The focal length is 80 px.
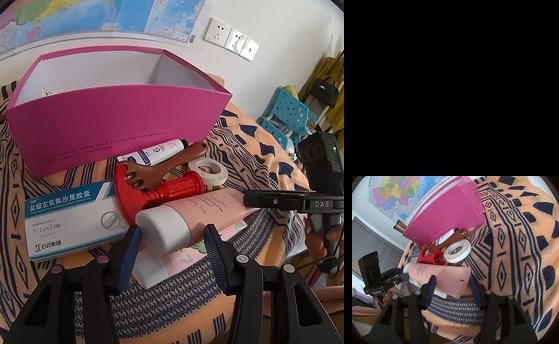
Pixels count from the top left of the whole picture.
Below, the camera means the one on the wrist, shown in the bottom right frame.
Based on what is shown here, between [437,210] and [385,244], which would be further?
[385,244]

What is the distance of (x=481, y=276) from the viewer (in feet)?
0.371

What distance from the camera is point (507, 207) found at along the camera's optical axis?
0.127m

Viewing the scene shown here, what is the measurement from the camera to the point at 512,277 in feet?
0.257

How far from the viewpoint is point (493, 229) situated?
13.2cm

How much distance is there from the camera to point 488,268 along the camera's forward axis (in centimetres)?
11.1

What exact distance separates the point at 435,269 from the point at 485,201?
0.248 m

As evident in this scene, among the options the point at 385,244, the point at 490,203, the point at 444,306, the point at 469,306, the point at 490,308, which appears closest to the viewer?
the point at 490,308

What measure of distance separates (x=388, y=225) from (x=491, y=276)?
1183mm

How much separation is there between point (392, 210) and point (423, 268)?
75.6 centimetres

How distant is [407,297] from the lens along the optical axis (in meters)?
0.067

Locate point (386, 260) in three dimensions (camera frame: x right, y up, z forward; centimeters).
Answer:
(-122.0, -7.0, 110.8)

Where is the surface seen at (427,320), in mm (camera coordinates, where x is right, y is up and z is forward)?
(-60, -149, 137)

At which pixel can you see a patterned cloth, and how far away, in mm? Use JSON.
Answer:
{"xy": [513, 253], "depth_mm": 91}

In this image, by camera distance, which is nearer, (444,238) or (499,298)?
(499,298)

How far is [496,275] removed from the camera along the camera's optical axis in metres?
0.098

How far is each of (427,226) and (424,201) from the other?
0.348 metres

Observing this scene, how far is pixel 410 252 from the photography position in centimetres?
41.9
